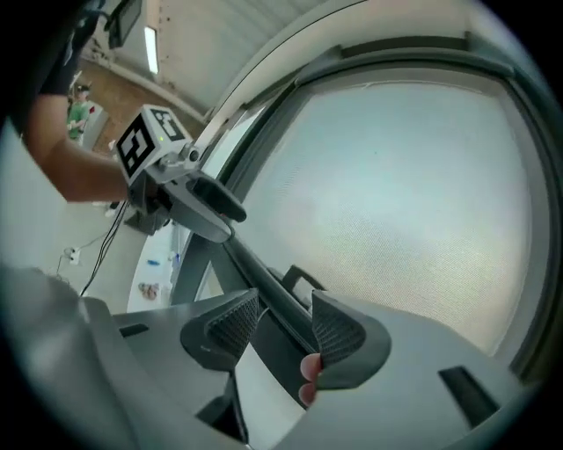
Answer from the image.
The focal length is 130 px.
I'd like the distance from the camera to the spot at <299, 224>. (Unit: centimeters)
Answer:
31 centimeters
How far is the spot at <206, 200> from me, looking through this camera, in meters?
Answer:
0.20 meters
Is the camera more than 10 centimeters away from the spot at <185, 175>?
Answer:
Yes
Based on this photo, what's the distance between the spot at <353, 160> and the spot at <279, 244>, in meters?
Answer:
0.27 meters
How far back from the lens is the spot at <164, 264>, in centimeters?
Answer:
85 centimeters
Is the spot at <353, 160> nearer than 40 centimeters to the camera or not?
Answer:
Yes
